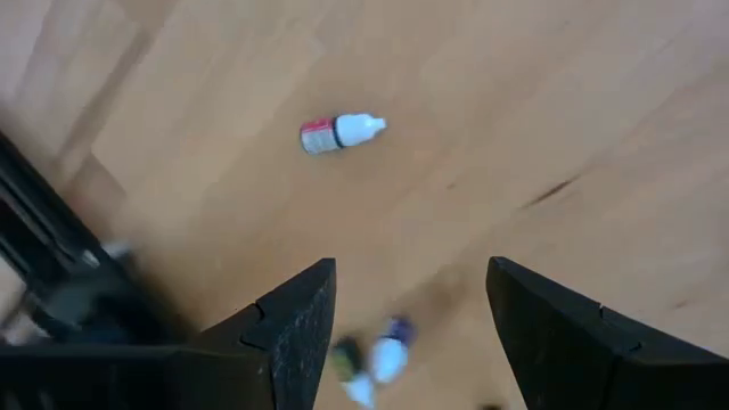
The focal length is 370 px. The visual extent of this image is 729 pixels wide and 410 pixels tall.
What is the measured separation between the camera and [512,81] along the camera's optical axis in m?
0.19

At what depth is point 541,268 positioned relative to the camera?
0.682 feet

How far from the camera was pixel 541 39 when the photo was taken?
182 mm

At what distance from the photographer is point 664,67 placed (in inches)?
6.73

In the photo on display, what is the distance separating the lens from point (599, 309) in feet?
0.23

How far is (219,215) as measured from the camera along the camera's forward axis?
0.854 ft

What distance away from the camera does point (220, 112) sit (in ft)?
0.79

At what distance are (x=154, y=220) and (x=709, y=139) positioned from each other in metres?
0.34

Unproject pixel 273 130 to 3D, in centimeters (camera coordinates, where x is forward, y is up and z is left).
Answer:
(23.3, 5.0, 5.9)

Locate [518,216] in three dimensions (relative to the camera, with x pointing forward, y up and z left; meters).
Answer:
(0.205, -0.004, -0.084)

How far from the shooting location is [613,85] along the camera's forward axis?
0.584 ft

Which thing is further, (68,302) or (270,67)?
(68,302)

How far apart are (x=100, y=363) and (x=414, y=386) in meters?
0.24

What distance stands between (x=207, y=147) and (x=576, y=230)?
0.23m

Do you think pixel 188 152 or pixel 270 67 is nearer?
pixel 270 67

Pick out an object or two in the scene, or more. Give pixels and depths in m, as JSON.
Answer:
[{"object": "red bottle", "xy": [340, 132], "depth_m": 0.204}]

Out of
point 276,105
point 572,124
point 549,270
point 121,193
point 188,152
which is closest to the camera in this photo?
point 572,124

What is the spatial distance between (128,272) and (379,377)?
8.51 inches
